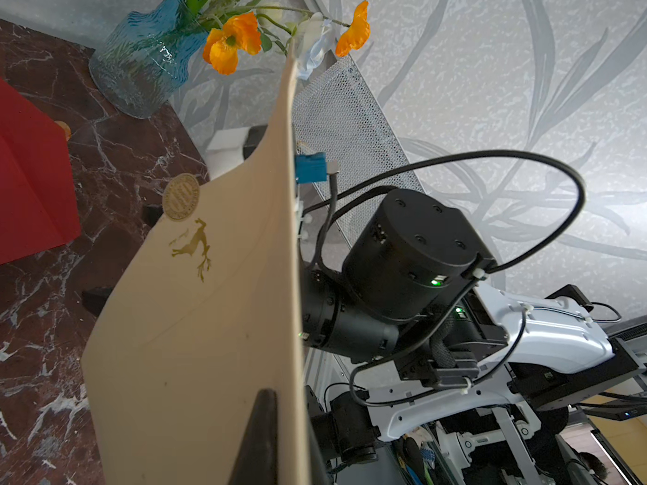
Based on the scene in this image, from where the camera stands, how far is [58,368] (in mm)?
266

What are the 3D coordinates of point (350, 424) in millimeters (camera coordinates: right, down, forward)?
(37, 262, 507)

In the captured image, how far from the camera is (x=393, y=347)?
23.5cm

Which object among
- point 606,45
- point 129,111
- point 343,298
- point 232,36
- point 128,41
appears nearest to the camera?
point 343,298

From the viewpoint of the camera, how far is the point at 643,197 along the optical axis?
0.699 metres

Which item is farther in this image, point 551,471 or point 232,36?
point 551,471

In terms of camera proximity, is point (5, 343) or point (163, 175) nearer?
point (5, 343)

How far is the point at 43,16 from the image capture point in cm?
42.6

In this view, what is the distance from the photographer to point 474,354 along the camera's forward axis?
0.868ft

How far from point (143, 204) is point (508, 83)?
718mm

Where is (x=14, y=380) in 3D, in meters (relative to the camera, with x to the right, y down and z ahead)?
(-0.260, 0.109, 0.234)

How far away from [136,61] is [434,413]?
685 millimetres

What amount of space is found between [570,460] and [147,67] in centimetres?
107.6

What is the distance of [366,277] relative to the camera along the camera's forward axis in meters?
0.197

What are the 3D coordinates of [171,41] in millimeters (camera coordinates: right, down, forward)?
(-251, -311, 472)

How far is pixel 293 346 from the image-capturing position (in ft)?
0.248

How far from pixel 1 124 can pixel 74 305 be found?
20.9cm

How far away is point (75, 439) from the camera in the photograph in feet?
0.848

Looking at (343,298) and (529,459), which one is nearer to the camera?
(343,298)

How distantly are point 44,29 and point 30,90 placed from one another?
16.4cm

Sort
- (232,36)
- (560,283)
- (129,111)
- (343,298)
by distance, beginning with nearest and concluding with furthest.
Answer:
(343,298) < (232,36) < (129,111) < (560,283)

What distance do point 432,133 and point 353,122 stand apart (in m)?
0.170

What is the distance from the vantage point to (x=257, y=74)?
71.1 centimetres
